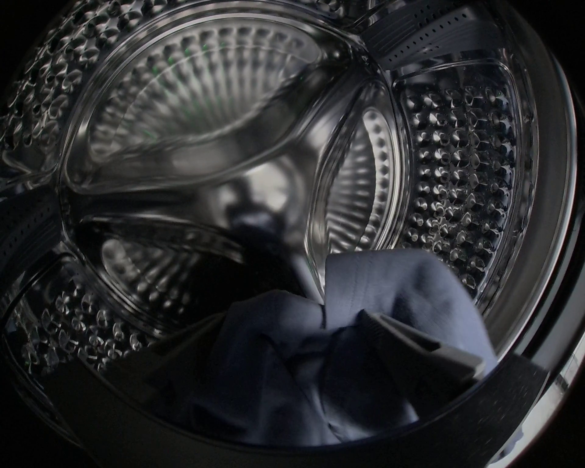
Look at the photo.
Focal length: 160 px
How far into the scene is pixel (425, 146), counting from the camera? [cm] 18.1
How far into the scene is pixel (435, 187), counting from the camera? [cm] 19.3
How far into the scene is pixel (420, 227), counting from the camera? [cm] 23.1
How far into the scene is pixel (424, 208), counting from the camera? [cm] 21.9
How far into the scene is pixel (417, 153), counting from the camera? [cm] 20.0
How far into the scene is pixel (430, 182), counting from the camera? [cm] 19.9
